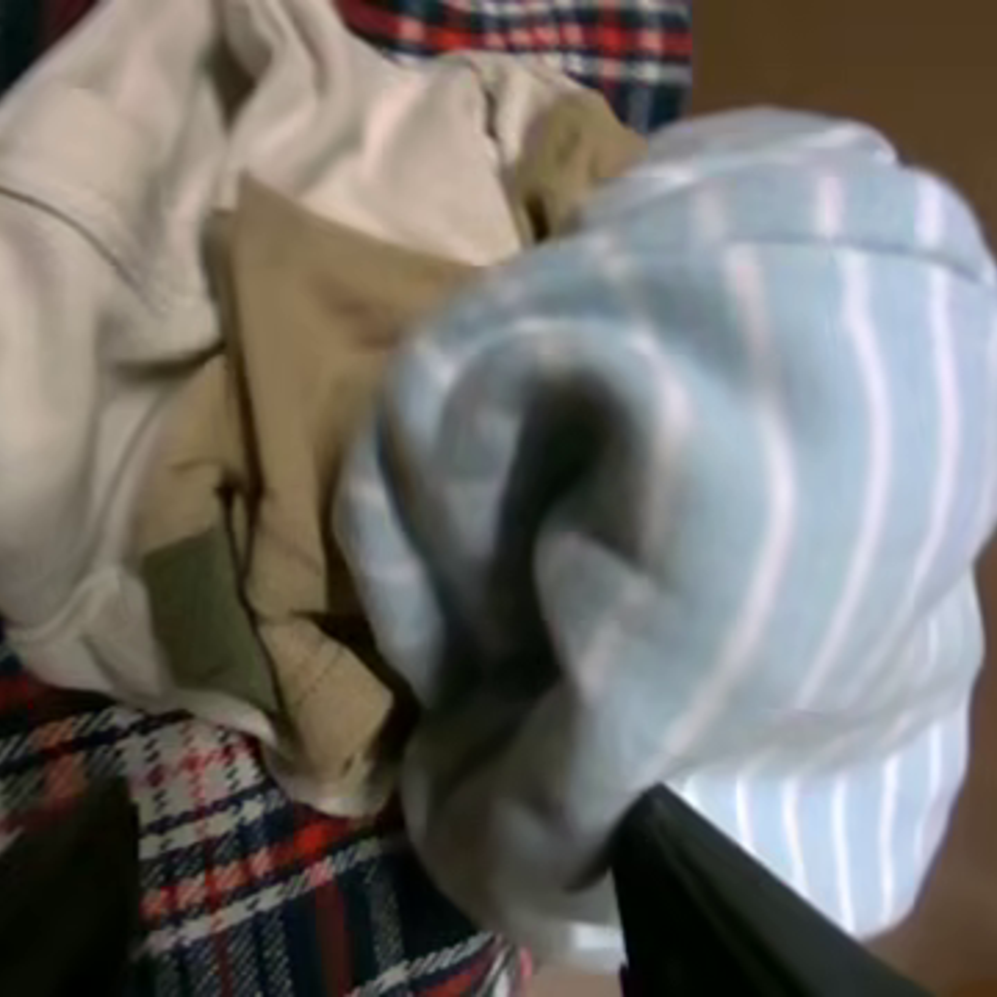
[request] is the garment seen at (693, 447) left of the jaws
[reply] no
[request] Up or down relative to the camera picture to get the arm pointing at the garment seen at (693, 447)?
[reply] up
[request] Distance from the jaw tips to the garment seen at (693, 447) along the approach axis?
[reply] about 0.4 inches
